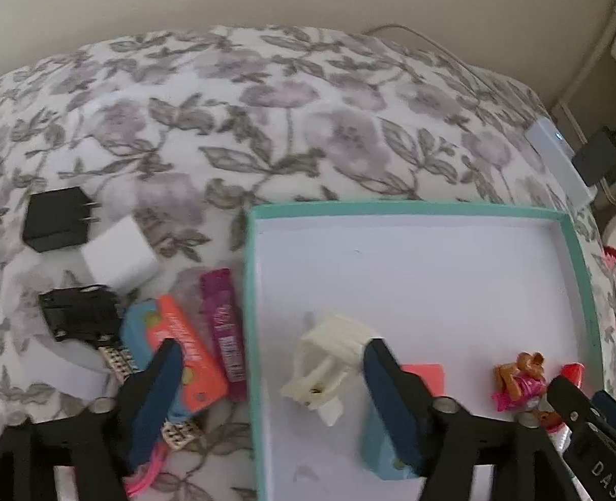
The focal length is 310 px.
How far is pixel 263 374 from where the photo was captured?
0.567 feet

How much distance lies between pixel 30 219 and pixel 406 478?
31.1 cm

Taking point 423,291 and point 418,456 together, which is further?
point 423,291

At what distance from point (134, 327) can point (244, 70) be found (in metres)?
0.267

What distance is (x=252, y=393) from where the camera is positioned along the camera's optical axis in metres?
0.143

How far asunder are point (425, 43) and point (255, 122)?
0.969ft

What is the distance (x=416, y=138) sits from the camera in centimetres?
26.5

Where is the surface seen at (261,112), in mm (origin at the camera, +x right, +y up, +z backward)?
(-38, 120, -252)

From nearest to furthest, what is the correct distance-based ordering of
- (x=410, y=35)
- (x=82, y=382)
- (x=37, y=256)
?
1. (x=82, y=382)
2. (x=37, y=256)
3. (x=410, y=35)

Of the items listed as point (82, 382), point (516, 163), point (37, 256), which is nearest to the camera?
point (82, 382)

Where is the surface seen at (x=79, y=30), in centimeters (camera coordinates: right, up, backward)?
(-33.4, 34.9, -29.1)

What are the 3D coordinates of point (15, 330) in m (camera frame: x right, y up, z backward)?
(-0.224, -0.061, -0.156)

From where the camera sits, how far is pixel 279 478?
0.488ft

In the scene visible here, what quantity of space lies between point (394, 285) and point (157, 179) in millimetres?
182

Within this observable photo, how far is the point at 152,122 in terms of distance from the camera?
9.49 inches

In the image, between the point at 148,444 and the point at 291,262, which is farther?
the point at 291,262

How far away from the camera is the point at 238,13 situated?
330mm

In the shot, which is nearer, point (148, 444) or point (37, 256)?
point (148, 444)

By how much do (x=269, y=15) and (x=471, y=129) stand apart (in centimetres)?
29.7

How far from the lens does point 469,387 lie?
18.2 cm

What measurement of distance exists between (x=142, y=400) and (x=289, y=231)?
15.2 centimetres

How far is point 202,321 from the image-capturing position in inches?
7.21

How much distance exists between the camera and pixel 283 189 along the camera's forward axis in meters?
0.219
